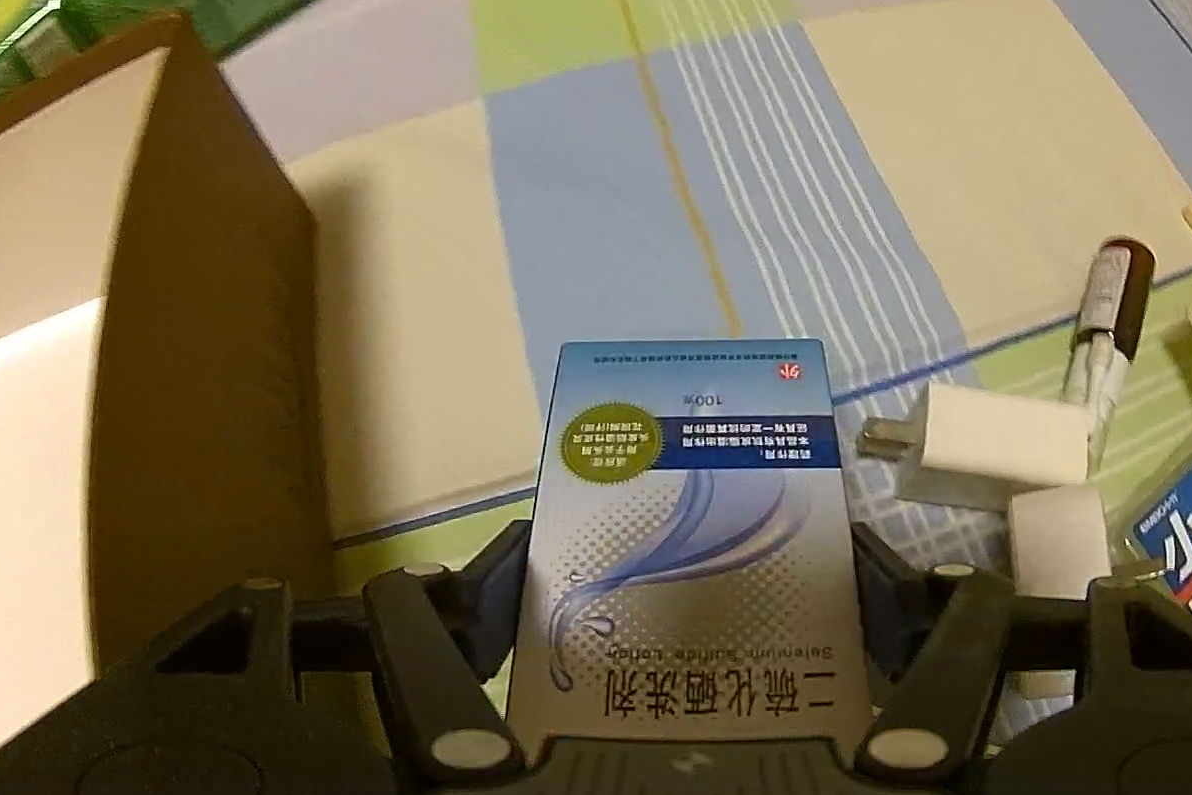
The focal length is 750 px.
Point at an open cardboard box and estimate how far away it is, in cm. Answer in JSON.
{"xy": [109, 339], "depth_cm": 12.3}
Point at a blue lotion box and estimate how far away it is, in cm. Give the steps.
Position in the image: (691, 509)
Edge pixels: (532, 535), (852, 545)
Span in the image = √((852 − 532)² + (545 − 535)²) = 320 px
Actual span ≈ 5.8 cm
Distance = focal length × actual span / span in the image = 750 × 5.8 / 320 = 13.6 cm
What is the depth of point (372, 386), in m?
0.245
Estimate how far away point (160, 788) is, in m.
0.044
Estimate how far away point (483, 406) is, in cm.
24.2
